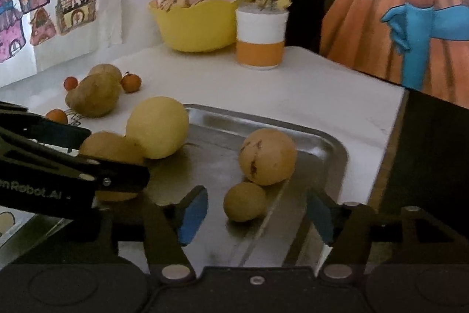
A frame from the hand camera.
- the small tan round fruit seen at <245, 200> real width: 30 mm
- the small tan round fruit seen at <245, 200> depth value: 178 mm
